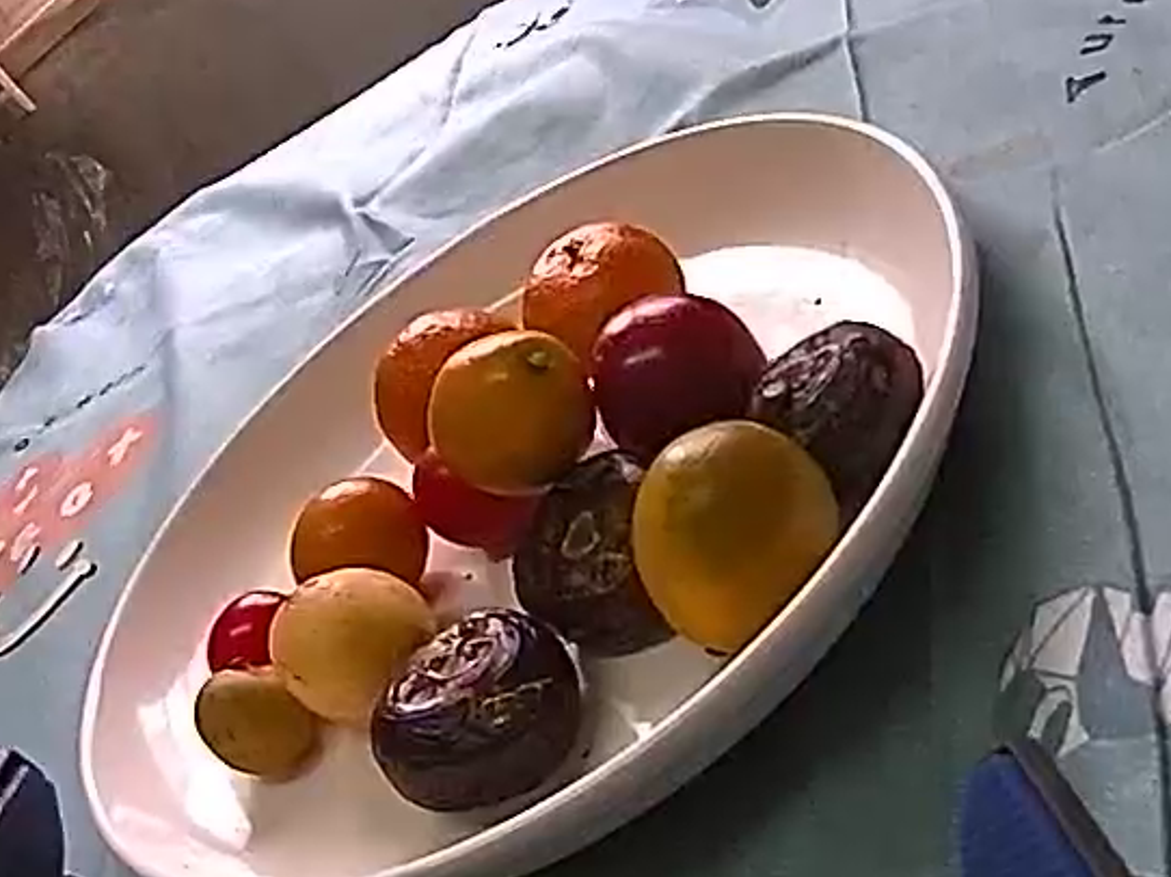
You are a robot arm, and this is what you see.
The true width of the orange-yellow fruit at 508,398 is 3.6 centimeters.
distance from the orange-yellow fruit at 508,398 to the white plate at 809,223 is roughly 10.7 centimeters
